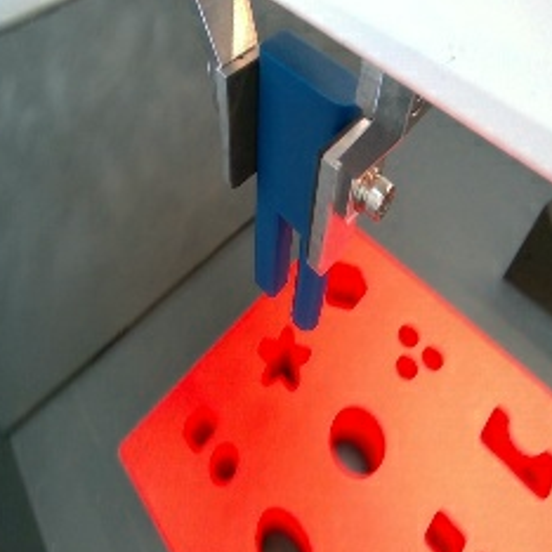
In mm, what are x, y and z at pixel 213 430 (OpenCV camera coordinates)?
(-45, 84, 265)

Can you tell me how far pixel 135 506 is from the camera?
0.884 ft

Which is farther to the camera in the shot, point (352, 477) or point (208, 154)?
point (208, 154)

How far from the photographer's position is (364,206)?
0.369ft

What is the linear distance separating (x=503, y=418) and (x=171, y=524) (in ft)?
0.732

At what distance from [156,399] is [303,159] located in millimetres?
233

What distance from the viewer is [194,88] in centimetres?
36.4

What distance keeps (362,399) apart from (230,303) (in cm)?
15.0

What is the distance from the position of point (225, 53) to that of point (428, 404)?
0.214 m

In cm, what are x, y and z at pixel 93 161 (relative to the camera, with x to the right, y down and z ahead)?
(-16.2, -7.6, 31.9)

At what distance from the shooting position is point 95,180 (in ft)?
1.053

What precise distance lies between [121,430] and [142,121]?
8.21 inches

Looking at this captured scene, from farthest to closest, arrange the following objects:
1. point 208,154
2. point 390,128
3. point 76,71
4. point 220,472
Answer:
point 208,154 → point 76,71 → point 220,472 → point 390,128

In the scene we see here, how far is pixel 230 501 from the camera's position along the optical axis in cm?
22.5

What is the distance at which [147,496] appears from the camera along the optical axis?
22.7 cm

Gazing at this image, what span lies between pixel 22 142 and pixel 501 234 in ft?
1.498

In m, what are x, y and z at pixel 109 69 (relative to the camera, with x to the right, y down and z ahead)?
(-0.149, -0.139, 0.324)

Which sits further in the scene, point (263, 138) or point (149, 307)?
point (149, 307)

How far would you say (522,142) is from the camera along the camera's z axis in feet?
0.219

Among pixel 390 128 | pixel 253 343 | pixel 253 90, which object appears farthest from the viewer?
pixel 253 343

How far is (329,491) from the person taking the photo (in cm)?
22.8

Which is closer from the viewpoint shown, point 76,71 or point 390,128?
point 390,128

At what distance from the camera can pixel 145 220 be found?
0.344 m
